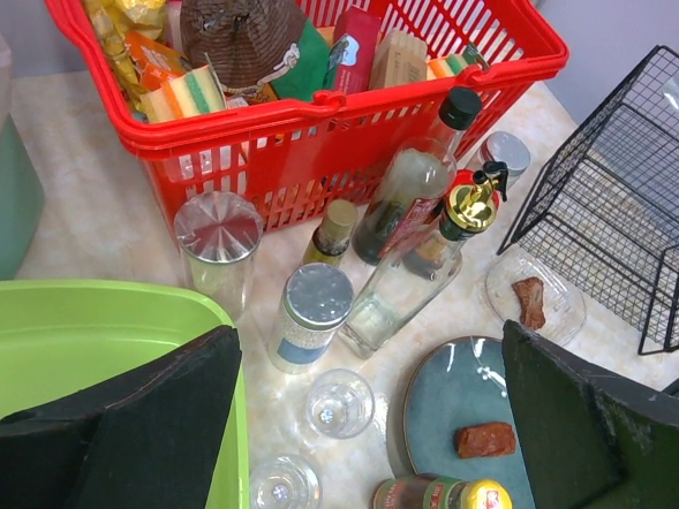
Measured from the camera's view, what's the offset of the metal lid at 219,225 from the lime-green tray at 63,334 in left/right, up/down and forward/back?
Right by 16.9 centimetres, up by 9.7 centimetres, back by 6.2 centimetres
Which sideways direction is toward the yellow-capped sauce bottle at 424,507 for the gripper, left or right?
Right
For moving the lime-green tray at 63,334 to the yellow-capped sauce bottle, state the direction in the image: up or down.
Down
